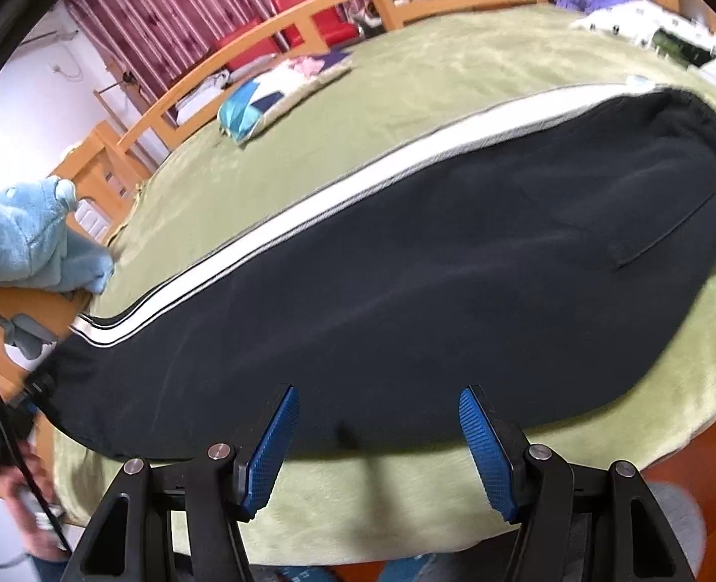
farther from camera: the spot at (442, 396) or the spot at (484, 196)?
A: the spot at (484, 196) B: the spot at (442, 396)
A: the spot at (484, 196)
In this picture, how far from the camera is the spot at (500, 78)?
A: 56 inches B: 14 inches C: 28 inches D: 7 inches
B: 14 inches
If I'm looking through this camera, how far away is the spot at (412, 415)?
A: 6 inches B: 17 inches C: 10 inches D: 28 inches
A: 6 inches
